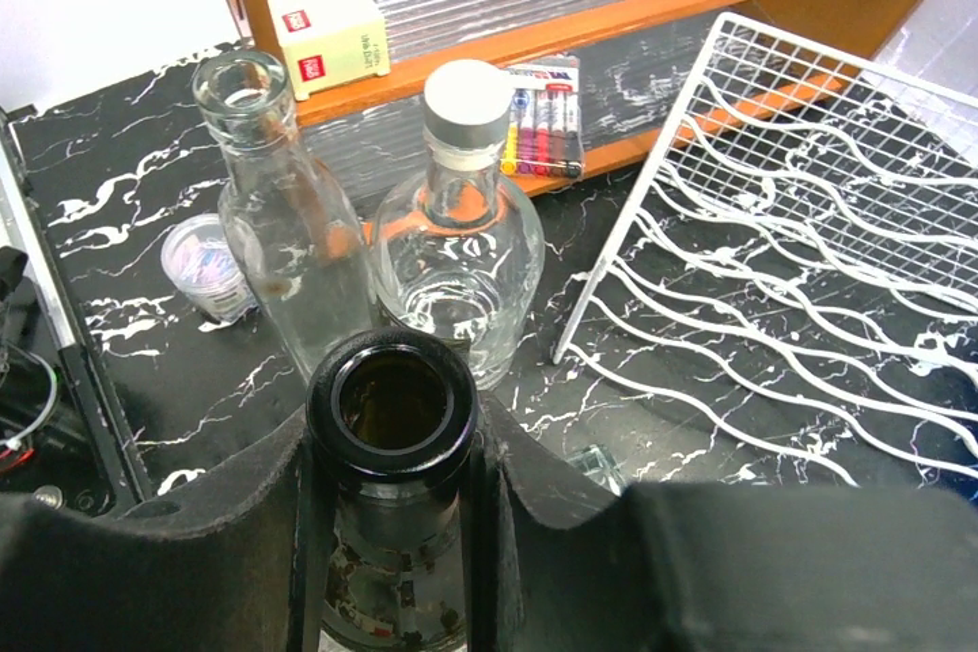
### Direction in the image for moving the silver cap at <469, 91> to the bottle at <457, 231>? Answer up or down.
down

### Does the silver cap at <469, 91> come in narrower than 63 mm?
yes

